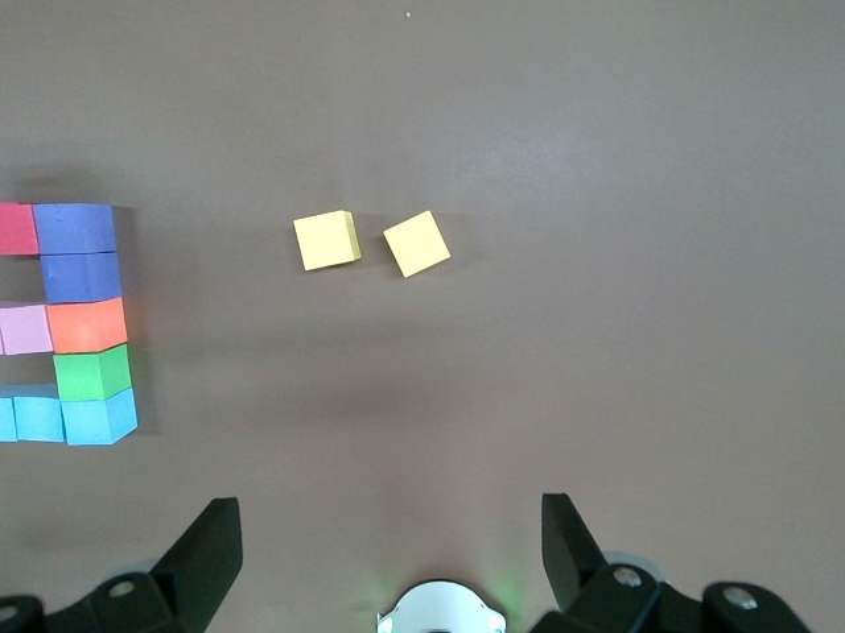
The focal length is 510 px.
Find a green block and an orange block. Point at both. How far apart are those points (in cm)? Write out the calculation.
Green block: pixel (86, 376), depth ~ 65.0 cm
Orange block: pixel (81, 326), depth ~ 63.9 cm
Gap across the image ~ 6.5 cm
Depth gap = 65.0 - 63.9 = 1.1 cm
Straight-line distance = sqrt(gap across the image**2 + depth gap**2) = sqrt(6.5**2 + 1.1**2) = 6.6 cm
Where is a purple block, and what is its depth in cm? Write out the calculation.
Location: (24, 330)
Opposite edges: (26, 303), (26, 352)
Span in the image = 352 - 303 = 49 px
Physical span ~ 6.3 cm
Depth = focal length * physical span / span in the image = 510 * 6.3 / 49 = 65.6 cm
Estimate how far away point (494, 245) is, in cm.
66.2
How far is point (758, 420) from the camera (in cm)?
68.9
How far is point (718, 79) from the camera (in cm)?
61.8
